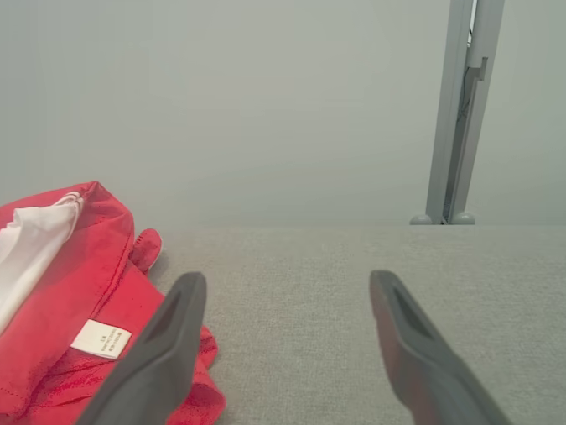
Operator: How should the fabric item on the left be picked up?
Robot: Pinch a fold gently and lift slowly
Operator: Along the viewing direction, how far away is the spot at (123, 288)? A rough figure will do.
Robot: It's roughly 326 millimeters from the lens.
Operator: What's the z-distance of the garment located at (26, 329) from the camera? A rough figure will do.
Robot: Maybe 255 millimeters.
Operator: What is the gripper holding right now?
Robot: The gripper isn't holding anything; its fingers are open and empty.
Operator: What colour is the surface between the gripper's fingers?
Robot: Grey
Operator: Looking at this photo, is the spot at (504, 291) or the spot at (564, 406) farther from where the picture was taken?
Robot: I think the spot at (504, 291).
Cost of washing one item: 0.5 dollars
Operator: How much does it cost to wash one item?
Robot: Washing one item costs 0.5 dollars.
